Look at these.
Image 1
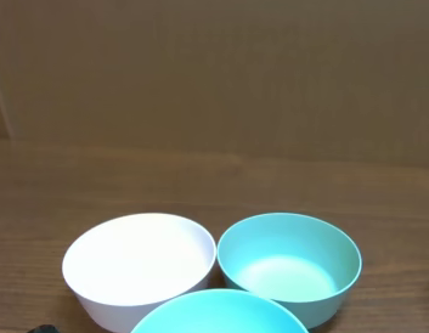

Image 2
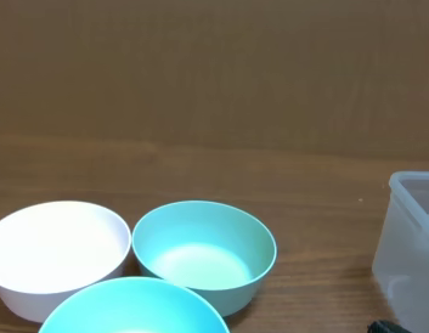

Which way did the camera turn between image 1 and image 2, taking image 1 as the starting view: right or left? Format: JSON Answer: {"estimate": "right"}
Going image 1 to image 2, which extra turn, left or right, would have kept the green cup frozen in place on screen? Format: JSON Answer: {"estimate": "left"}
